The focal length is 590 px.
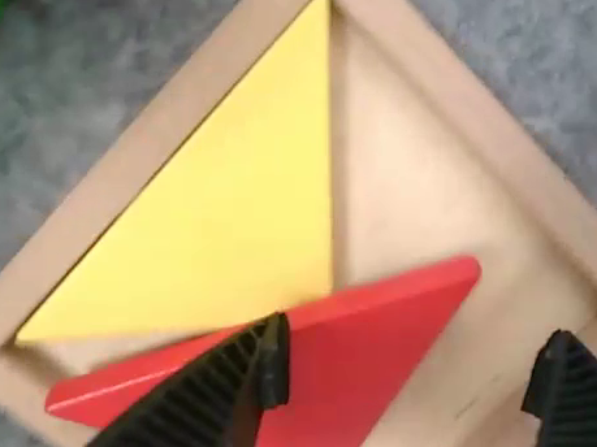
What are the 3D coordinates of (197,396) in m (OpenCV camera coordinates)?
(-0.017, 0.029, 0.100)

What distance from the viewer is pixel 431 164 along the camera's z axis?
0.143 meters

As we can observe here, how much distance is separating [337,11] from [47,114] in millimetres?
71

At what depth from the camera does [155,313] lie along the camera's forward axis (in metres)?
0.142

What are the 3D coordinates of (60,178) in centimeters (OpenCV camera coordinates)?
(-5.6, -1.1, 14.1)

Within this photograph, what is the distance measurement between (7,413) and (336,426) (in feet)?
0.272

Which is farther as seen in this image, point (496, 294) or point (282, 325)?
point (496, 294)

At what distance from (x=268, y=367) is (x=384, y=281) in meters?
0.042

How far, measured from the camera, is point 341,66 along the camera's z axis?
0.449 ft

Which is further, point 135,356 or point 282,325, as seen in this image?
point 135,356

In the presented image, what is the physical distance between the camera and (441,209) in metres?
0.147

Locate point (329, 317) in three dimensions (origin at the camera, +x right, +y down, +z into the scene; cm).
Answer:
(0.7, 2.2, 13.8)

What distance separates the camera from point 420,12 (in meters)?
0.139

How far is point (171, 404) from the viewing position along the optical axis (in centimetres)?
9.7

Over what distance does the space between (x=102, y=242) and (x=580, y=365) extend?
0.103 m

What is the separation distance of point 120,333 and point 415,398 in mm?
78

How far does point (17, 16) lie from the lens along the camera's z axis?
134 mm

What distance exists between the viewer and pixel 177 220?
0.138m

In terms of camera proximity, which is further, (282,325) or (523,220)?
(523,220)

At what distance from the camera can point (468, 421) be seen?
0.517ft
